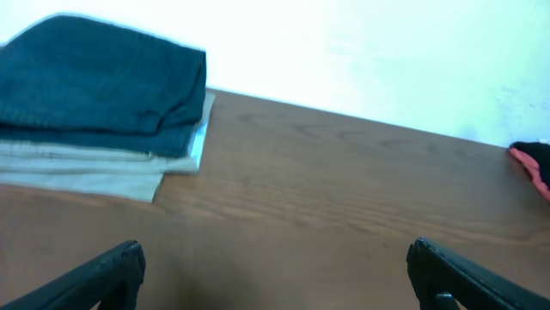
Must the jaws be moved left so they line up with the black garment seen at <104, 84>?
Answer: Yes.
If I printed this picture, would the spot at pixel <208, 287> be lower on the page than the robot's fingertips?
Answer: Yes.
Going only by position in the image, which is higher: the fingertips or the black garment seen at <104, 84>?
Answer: The black garment seen at <104, 84>.
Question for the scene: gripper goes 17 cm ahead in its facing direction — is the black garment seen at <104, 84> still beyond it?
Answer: Yes.
